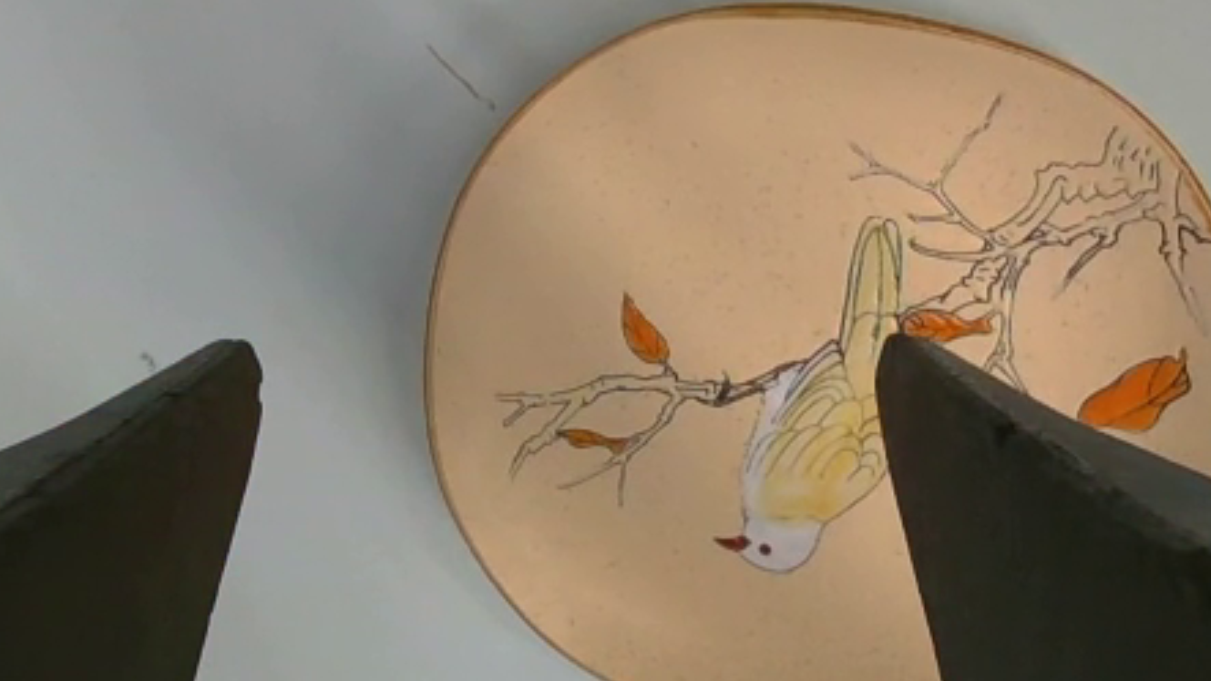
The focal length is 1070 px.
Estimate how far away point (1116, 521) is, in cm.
8.3
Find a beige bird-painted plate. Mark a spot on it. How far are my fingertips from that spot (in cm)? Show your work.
Where the fingertips would meet: pixel (562, 349), depth ≈ 14.9 cm
Beige bird-painted plate: pixel (687, 252), depth ≈ 27.6 cm
Forward = object depth − fingertip depth = 27.6 − 14.9 = 12.7 cm
Right of the fingertips ≈ 3.1 cm
Down from the fingertips ≈ -1.0 cm
Total distance = √(forward² + right² + down²) = √(12.7² + 3.1² + (-1.0)²) = 13.1 cm
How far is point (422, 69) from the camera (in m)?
0.289
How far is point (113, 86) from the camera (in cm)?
31.0
